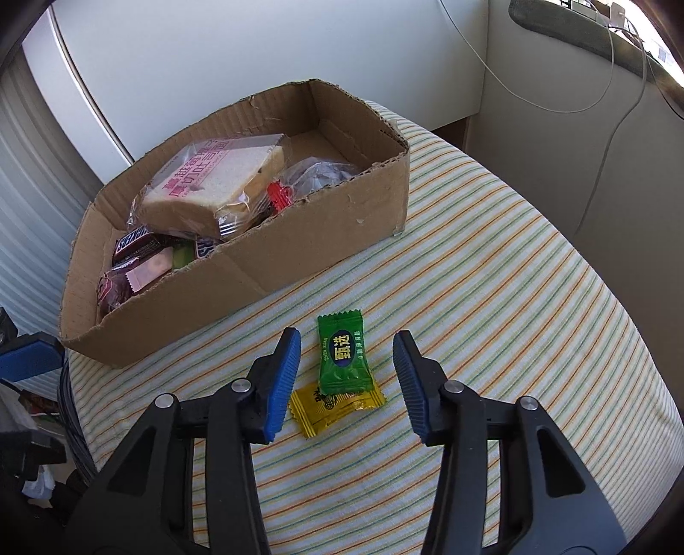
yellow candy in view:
yep
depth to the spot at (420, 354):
9.3 centimetres
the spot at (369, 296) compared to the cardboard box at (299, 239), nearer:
the cardboard box at (299, 239)
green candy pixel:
(344, 356)
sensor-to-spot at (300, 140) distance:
23.0 centimetres
